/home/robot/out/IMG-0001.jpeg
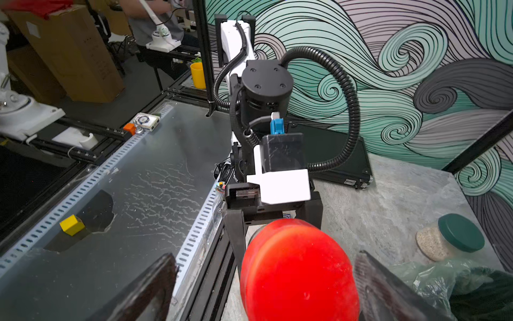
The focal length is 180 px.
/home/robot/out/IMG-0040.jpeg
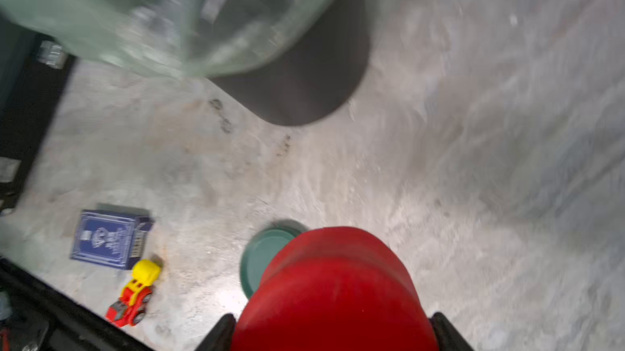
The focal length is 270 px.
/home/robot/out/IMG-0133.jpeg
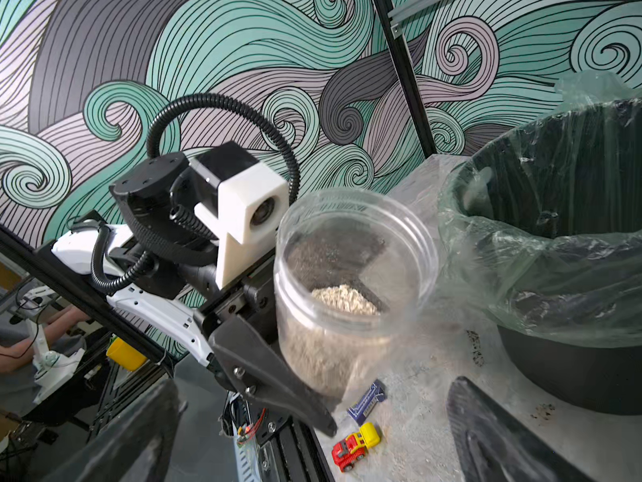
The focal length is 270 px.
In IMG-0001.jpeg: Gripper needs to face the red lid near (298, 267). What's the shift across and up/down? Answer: To point right at the red lid near (298, 267), I need to shift 2 cm to the right and 0 cm down.
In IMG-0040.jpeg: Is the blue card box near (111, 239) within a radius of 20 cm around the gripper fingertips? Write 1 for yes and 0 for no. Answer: 0
